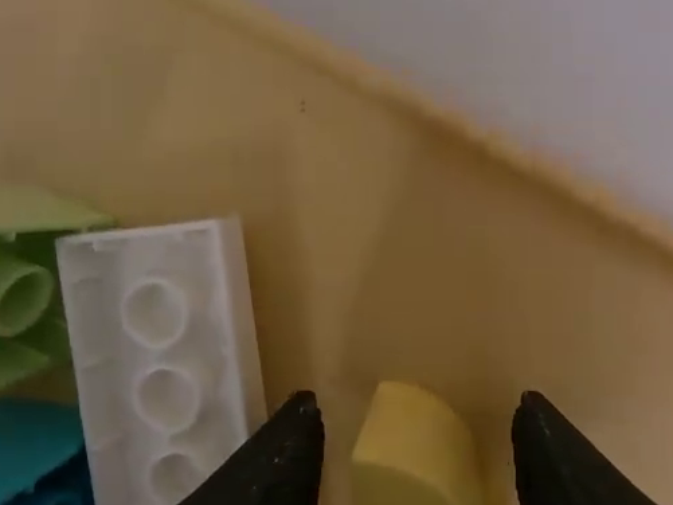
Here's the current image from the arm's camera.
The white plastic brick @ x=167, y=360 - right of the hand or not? No.
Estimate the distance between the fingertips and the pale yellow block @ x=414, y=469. 0.8 inches.
